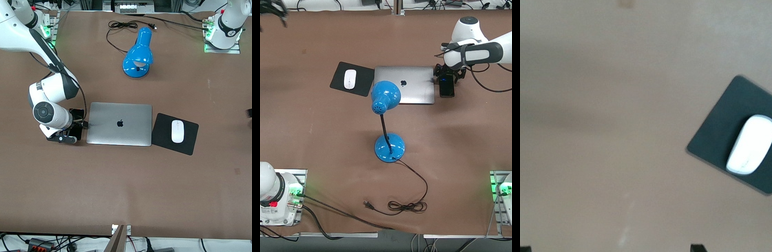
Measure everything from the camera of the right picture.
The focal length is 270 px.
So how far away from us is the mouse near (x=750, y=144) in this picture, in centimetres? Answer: 46.2 cm
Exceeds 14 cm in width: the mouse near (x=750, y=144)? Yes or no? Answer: no
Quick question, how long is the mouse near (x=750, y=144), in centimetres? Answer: 11.3 cm
